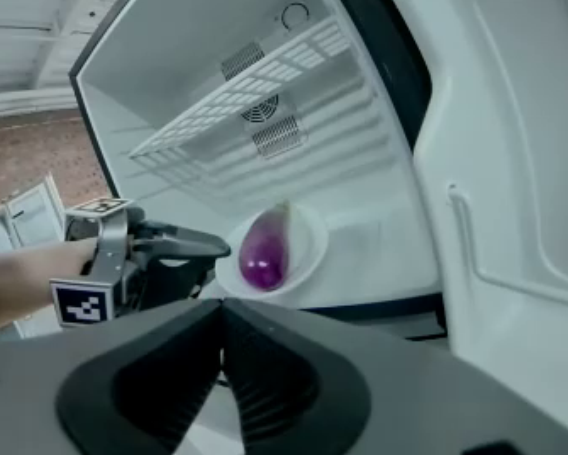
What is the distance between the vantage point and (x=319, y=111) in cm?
38.4

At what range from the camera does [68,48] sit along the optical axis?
160.7 cm

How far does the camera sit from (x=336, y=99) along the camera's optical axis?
36.6 cm

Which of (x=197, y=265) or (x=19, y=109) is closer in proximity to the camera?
(x=197, y=265)

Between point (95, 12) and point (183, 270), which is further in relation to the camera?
point (95, 12)

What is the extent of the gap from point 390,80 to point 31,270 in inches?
12.75

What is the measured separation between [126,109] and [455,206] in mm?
460

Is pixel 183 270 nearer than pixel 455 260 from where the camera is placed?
No

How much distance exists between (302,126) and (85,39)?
2914mm

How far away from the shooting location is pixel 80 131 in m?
2.343

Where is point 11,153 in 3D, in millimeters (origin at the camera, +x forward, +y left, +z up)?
(1608, 2739, 630)

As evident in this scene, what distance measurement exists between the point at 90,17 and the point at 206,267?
9.159 feet

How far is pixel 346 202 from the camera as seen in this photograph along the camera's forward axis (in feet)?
1.415

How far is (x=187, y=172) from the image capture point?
456 millimetres

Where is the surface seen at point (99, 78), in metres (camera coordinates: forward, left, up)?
(0.292, 0.288, 0.230)

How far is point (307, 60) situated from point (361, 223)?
0.253 m

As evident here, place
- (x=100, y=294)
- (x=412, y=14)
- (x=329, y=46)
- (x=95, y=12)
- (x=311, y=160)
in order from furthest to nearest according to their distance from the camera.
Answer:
1. (x=95, y=12)
2. (x=311, y=160)
3. (x=329, y=46)
4. (x=100, y=294)
5. (x=412, y=14)

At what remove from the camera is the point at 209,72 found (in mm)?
407

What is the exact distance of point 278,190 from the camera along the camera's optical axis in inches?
18.47

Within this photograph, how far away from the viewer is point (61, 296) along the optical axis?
0.537 feet

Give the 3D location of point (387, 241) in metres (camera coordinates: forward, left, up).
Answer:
(0.319, -0.127, -0.020)

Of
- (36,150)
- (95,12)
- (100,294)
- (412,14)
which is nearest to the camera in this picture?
(412,14)

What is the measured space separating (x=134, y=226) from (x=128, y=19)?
0.268 metres
